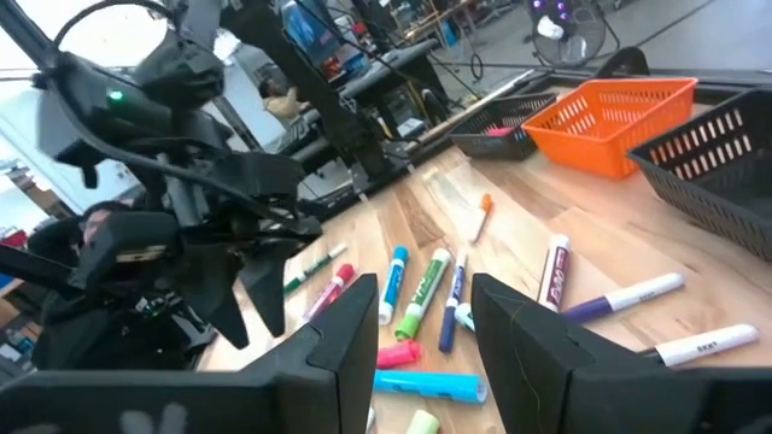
Q1. Poking the navy-and-white marker located at (679, 351) so it moves toward the image's vertical centre line: left or right side?
1. right
2. left
A1. 1.

Q2. With a left-right mirroring error, which side of the gripper would the orange marker located at (486, 203) show up on in the camera image, right or left?
1. right
2. left
A2. 2.

Q3. When swapping the orange marker located at (486, 203) and the navy-and-white marker located at (679, 351), which object travels toward the right of the frame: the orange marker located at (486, 203) or the navy-and-white marker located at (679, 351)?
1. the navy-and-white marker
2. the orange marker
A3. 2.

Q4. If a ripple spread out evenly in all directions from the camera, which object would it pass first, the navy-and-white marker located at (679, 351) or the blue marker located at (390, 294)?
1. the navy-and-white marker
2. the blue marker
A4. 1.

Q5. Which statement about distance from the camera is true: the orange marker located at (486, 203) is nearer or the navy-and-white marker located at (679, 351) is nearer?
1. the orange marker is nearer
2. the navy-and-white marker is nearer
A5. 2.

